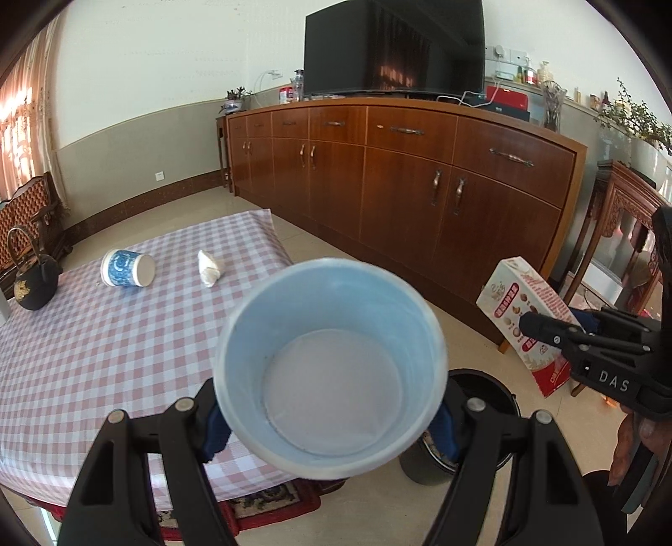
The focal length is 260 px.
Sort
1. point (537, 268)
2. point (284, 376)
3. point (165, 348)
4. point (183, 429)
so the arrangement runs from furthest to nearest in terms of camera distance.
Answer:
point (537, 268), point (165, 348), point (284, 376), point (183, 429)

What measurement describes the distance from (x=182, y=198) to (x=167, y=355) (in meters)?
2.572

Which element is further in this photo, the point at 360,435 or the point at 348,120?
the point at 348,120

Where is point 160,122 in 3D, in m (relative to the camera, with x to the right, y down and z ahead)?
(-1.602, -1.559, 1.675)

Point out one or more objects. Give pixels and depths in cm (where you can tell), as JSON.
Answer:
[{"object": "bin", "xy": [490, 389], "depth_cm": 45.1}, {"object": "crumpled tissue", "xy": [210, 269], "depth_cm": 33.7}, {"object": "long wooden sideboard", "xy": [399, 177], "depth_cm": 87.1}, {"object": "TV", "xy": [395, 46]}, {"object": "tipped blue-and-white cup", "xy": [126, 269], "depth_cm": 30.3}, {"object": "carved side table", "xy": [610, 216]}]

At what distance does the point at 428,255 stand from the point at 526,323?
0.827 metres

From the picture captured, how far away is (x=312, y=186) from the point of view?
1280 millimetres

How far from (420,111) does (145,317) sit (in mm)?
927

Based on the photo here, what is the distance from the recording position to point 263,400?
0.353 ft

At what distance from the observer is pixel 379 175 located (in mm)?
936

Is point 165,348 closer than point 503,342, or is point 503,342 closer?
point 165,348

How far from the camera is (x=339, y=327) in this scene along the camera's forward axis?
0.411ft

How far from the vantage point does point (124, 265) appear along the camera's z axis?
11.91 inches

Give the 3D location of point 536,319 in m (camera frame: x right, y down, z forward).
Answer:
(0.144, 0.023, 0.135)

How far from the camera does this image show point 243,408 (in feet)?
0.269

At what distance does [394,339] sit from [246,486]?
204 mm

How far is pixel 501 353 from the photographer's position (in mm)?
782

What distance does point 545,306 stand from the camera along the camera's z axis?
13.3cm
